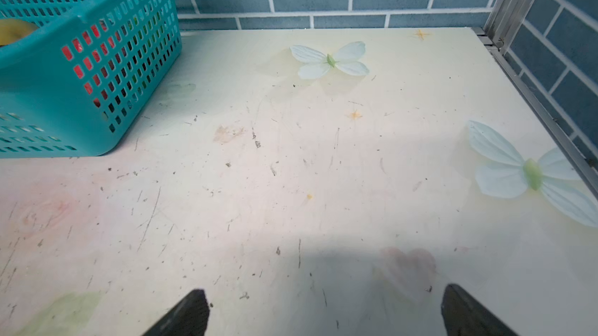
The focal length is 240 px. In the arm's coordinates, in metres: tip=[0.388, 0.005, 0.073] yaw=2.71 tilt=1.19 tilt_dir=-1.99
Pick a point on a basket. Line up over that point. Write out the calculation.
Basket: at (65, 87)
Going straight down, the gripper lands at: (324, 328)
Gap right in the image ~ -0.182 m
Gap up in the image ~ 0.130 m
Image right, in the arm's axes = (cos(yaw), sin(yaw)) = (cos(2.71), sin(2.71)) = (-0.908, 0.418)
Image up, in the arm's axes = (-sin(yaw), cos(yaw)) = (-0.418, -0.908)
Move = gap right * image right + gap up * image up = -0.182 * (-0.908, 0.418) + 0.130 * (-0.418, -0.908) = (0.111, -0.194) m
Target = tip + move = (0.388, 0.005) + (0.111, -0.194) = (0.499, -0.189) m
Length of the move = sqrt(0.111**2 + (-0.194)**2) = 0.224 m
Lined up already (within 0.02 m)? 0.224 >= 0.02, so no
